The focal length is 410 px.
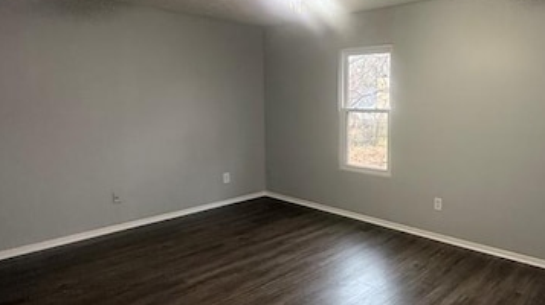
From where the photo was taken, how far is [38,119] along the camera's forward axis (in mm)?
4319

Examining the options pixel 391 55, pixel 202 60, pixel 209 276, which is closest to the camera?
pixel 209 276

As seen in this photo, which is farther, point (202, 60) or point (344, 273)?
point (202, 60)

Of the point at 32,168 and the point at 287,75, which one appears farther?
the point at 287,75

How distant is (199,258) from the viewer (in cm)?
392

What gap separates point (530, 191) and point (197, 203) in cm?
385

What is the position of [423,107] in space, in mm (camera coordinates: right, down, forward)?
(1557, -461, 3936)

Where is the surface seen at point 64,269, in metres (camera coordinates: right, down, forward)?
(-1.65, 0.95, 3.89)

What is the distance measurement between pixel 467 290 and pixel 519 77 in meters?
1.85

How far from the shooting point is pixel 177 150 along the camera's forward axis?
205 inches

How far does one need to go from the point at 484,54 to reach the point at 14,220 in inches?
178

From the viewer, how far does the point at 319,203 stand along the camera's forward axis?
5.33m

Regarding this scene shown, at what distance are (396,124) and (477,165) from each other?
3.31ft

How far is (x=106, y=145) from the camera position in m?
4.70

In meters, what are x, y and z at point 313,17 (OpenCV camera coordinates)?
(0.52, -1.64, 4.85)

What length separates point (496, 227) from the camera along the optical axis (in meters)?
3.45

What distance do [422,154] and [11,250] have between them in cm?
390

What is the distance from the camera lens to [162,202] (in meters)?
5.15

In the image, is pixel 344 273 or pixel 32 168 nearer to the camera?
pixel 344 273

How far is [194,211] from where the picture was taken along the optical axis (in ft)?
17.7

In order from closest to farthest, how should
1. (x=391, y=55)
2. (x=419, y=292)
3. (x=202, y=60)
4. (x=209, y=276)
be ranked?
(x=419, y=292), (x=209, y=276), (x=391, y=55), (x=202, y=60)

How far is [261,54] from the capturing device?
5.81 m

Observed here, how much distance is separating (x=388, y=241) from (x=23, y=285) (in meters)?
3.02
